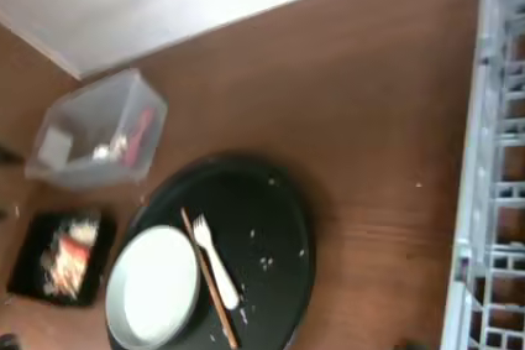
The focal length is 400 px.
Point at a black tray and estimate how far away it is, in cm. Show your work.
Pixel: (26, 283)
Edge pixels: (48, 302), (76, 211)
Apparent span = sqrt((76 - 48)**2 + (302 - 211)**2) = 95 px
Real span ~ 19.0 cm
Distance = focal length * real span / apparent span = 400 * 19.0 / 95 = 80.0 cm
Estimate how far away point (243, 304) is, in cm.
51.2
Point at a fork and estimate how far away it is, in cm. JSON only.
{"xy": [229, 296], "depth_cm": 52.9}
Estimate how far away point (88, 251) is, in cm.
75.6
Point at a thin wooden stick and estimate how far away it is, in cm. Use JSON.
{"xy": [188, 225], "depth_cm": 63.0}
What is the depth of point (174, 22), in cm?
82.3
